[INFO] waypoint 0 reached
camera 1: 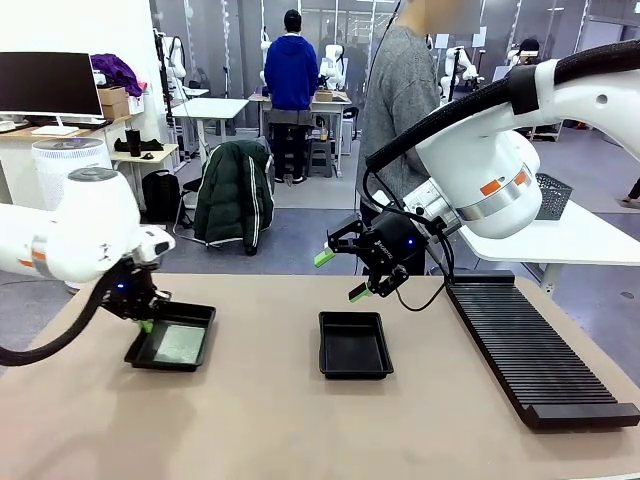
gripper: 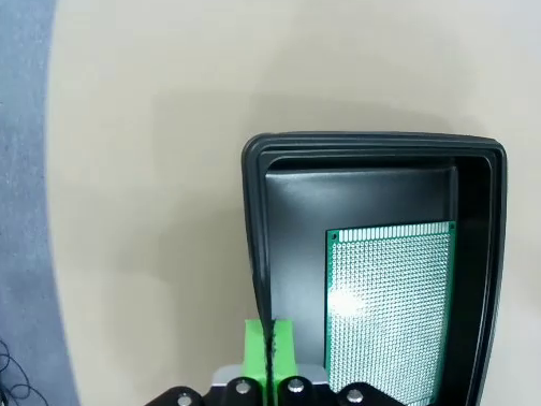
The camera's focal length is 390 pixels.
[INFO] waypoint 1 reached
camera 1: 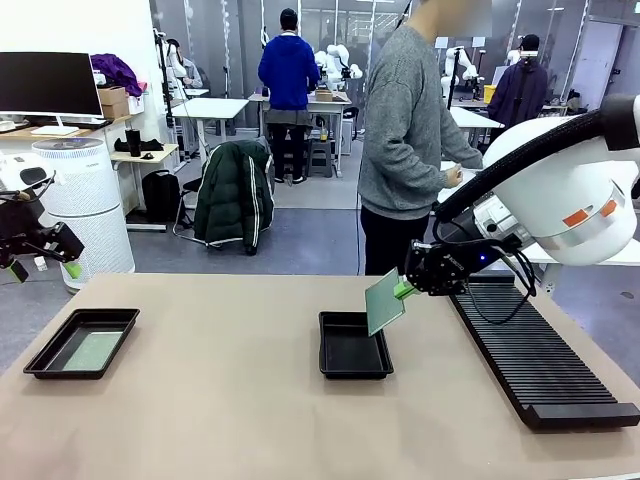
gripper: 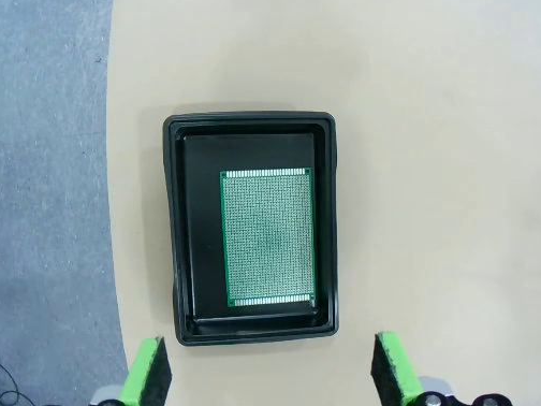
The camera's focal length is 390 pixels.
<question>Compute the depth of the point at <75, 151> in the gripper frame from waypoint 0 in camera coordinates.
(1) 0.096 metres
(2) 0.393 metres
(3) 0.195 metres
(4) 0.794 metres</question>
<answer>3</answer>
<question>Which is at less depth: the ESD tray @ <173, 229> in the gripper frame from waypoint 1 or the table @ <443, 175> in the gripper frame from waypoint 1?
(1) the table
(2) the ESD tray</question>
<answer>2</answer>
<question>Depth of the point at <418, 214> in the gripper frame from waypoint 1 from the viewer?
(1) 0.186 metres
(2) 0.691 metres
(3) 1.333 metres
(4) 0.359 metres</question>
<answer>4</answer>
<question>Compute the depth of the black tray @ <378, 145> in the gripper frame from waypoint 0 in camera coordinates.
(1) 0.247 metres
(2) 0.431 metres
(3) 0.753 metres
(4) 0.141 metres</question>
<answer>4</answer>
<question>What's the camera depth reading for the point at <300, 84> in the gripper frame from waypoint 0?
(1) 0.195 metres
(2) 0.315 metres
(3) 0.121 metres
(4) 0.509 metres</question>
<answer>1</answer>
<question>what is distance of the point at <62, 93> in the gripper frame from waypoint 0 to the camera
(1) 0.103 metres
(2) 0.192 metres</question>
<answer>2</answer>
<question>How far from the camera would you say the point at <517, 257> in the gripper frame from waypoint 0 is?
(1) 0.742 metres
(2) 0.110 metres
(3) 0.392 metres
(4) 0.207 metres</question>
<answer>4</answer>
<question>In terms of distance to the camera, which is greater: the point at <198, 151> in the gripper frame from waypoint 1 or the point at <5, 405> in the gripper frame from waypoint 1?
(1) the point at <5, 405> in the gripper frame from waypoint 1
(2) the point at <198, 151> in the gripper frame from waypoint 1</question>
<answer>1</answer>
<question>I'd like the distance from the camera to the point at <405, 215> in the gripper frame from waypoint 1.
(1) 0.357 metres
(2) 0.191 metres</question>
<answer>1</answer>
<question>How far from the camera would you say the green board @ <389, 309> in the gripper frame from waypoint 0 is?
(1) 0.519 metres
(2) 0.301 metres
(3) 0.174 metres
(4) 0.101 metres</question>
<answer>3</answer>
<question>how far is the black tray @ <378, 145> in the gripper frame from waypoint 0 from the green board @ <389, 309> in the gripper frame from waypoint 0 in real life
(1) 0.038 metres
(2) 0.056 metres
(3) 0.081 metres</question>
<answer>3</answer>
